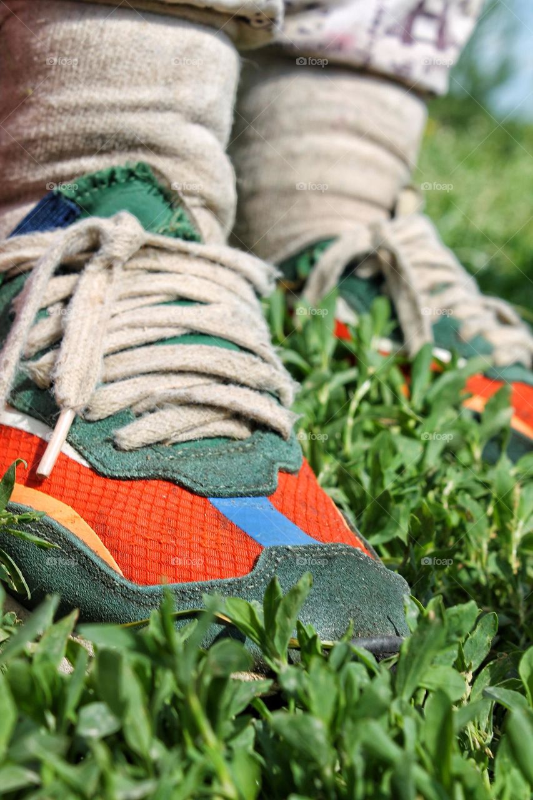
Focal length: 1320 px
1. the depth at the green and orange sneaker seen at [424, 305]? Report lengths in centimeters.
64.3 cm
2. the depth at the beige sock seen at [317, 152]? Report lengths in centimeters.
67.0 cm
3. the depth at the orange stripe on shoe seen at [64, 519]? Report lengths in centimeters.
41.3 cm
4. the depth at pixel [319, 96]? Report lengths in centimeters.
66.2 cm
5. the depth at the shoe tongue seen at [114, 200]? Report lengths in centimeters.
47.4 cm
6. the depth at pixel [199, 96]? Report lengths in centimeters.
48.6 cm
